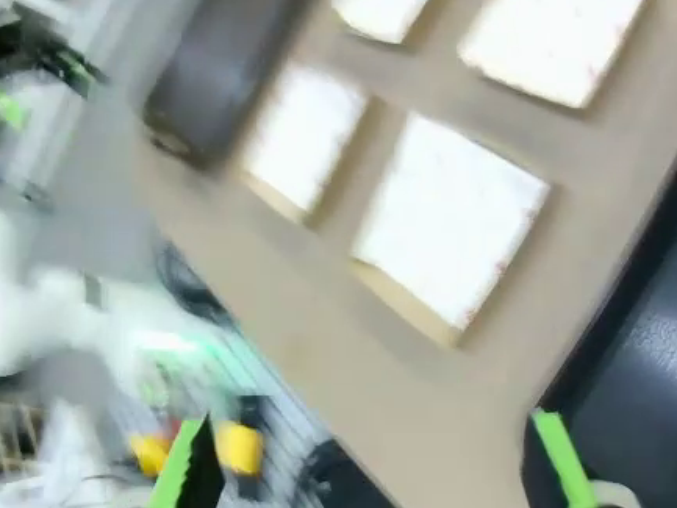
### Report the point-to-point distance between the spot at (501, 314) and the spot at (218, 133).
(A) 46.5 centimeters
(B) 22.9 centimeters
(C) 94.5 centimeters
A

### distance the spot at (35, 203) and the spot at (208, 141)
(A) 144.3 centimeters
(B) 364.4 centimeters
(C) 229.3 centimeters
(D) 90.8 centimeters
B

### Estimate how far from the lens the spot at (53, 380) is.
(A) 435.1 centimeters
(B) 275.7 centimeters
B

### Out of the spot at (35, 203) and the spot at (501, 314), which is closer in?
(A) the spot at (501, 314)
(B) the spot at (35, 203)
A

### In this image, which is closer: the spot at (78, 505) or the spot at (89, 125)?
(A) the spot at (78, 505)
(B) the spot at (89, 125)
A

### Kindly provide the distance between the spot at (89, 125) and the spot at (78, 505).
(A) 1417.1 centimeters
(B) 321.5 centimeters
(C) 675.0 centimeters
B

